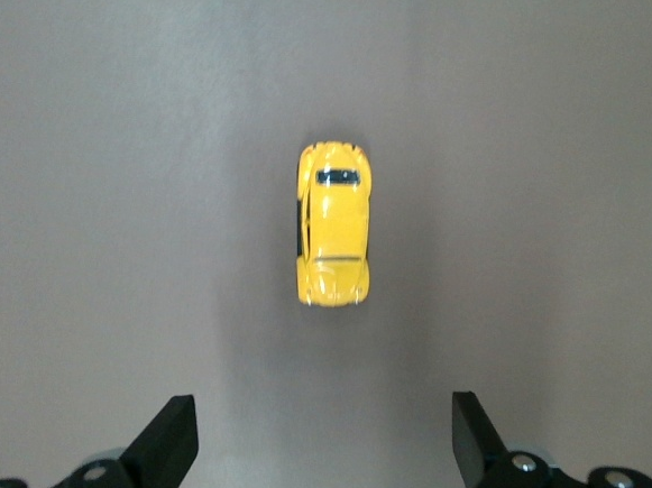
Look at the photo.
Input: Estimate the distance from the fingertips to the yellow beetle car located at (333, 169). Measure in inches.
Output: 5.5
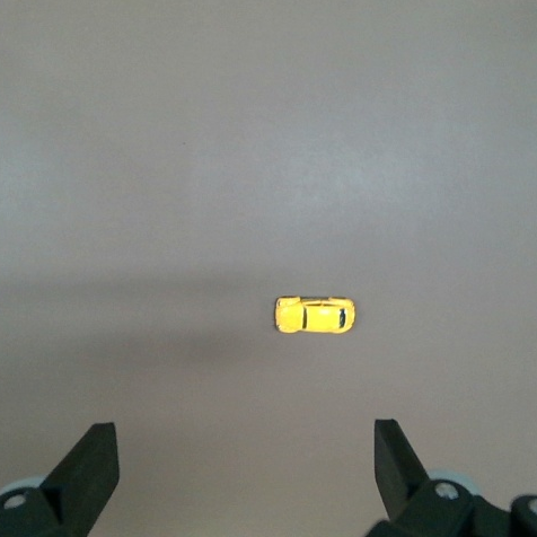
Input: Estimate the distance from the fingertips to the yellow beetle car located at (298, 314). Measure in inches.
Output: 16.3
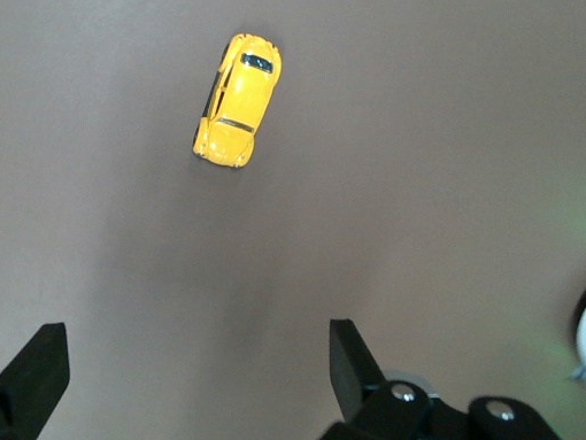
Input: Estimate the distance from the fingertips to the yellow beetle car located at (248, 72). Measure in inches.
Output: 8.5
